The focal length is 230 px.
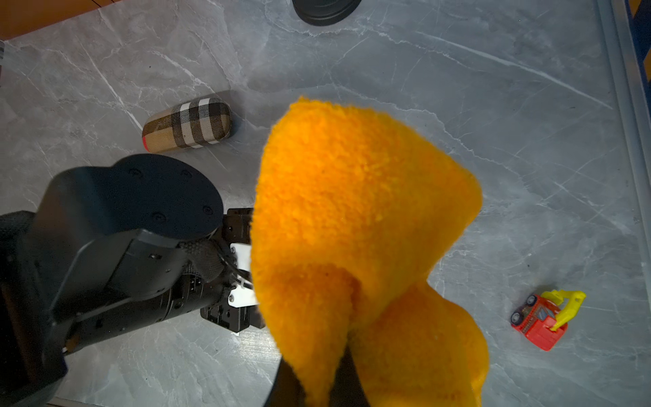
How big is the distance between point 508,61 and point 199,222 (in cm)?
38.0

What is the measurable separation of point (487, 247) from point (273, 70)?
37.4cm

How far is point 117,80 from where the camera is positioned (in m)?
0.446

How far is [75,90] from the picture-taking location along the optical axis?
1.554ft

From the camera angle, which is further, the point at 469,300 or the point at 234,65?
the point at 234,65

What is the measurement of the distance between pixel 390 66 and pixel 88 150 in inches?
22.46

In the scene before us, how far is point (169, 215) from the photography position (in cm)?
13.1

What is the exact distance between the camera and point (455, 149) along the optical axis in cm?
28.5

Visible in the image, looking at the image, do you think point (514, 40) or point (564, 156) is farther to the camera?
point (514, 40)

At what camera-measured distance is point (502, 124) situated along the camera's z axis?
27.5 cm

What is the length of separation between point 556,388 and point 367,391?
0.311m

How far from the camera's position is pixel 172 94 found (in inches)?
16.05

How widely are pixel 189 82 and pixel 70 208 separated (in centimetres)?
37.4

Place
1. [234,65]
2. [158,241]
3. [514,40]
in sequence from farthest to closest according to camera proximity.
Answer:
[234,65] > [514,40] > [158,241]

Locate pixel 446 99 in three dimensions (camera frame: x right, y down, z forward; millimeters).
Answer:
(164, -119, 294)

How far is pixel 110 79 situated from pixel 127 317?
0.497m

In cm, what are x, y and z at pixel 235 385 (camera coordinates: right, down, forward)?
(-11.9, 24.8, 32.5)

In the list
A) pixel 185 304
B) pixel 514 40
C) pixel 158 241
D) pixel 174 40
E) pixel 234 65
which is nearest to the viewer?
pixel 158 241

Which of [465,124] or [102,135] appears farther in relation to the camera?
[102,135]

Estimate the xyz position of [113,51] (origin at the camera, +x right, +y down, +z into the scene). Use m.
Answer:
(-0.412, -0.277, 0.457)

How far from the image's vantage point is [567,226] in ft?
0.821

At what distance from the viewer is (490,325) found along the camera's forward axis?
0.258 metres

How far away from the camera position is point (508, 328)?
0.254 meters
